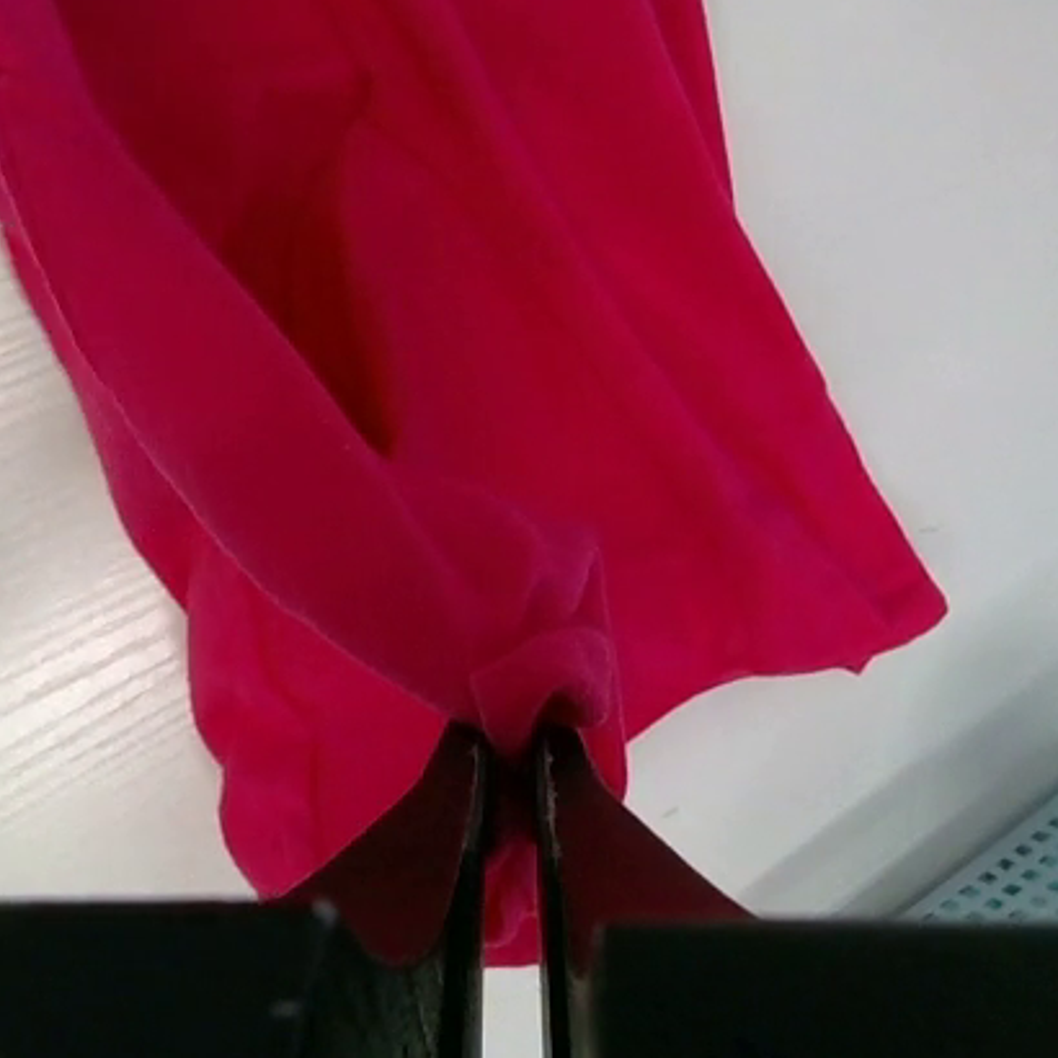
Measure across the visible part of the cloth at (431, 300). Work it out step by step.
True size ≈ 19.1 cm
Endpoints: (99, 446), (726, 172)
Size in pixels = √((726 − 99)² + (446 − 172)²) = 684 px
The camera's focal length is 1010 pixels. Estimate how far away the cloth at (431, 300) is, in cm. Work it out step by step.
Distance = focal length × true size ÷ size in pixels = 1010 × 19.1 ÷ 684 = 28.2 cm
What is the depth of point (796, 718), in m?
0.38
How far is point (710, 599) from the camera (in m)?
0.34
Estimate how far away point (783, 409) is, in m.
0.33
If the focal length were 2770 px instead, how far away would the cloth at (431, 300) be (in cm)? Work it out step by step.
Distance = focal length × true size ÷ size in pixels = 2770 × 19.1 ÷ 684 = 77.3 cm
